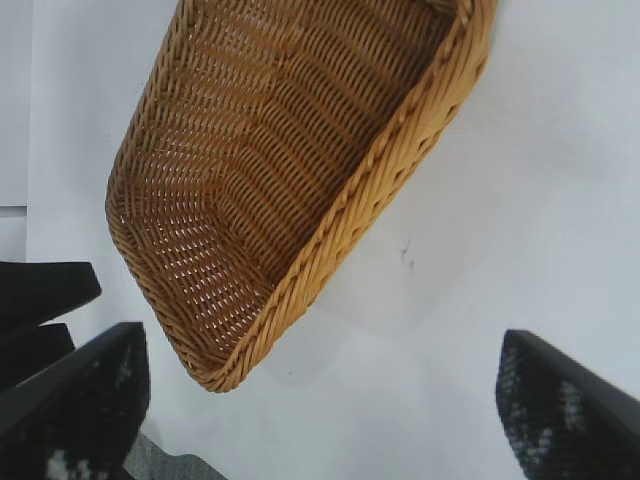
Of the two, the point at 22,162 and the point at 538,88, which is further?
the point at 22,162

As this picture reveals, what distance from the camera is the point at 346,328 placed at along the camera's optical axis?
32.9 cm

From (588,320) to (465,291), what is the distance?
2.35 inches

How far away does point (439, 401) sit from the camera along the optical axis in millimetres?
291

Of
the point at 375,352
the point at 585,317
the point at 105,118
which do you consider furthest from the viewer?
the point at 105,118

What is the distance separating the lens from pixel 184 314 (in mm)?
328

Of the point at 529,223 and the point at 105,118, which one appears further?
the point at 105,118

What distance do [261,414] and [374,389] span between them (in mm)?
106

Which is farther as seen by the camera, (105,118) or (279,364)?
(105,118)

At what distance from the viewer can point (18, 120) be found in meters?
0.619

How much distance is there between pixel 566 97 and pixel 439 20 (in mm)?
84

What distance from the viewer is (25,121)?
2.028 ft

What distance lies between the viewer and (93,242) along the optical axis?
0.523 meters

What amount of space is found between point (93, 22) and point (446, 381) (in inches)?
18.52

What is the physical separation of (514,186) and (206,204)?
0.236m

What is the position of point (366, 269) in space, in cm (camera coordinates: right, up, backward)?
(2.7, -2.5, -31.7)

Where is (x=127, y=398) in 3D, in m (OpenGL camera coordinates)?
(-0.041, -0.036, -0.109)

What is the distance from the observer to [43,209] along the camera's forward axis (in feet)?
1.936

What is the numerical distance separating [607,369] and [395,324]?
0.364 feet

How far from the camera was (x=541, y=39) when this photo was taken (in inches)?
9.89

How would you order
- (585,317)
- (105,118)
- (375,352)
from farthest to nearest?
(105,118)
(375,352)
(585,317)

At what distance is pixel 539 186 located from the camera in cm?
25.2

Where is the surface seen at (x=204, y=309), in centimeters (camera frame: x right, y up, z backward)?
(-7.8, -5.3, -33.6)
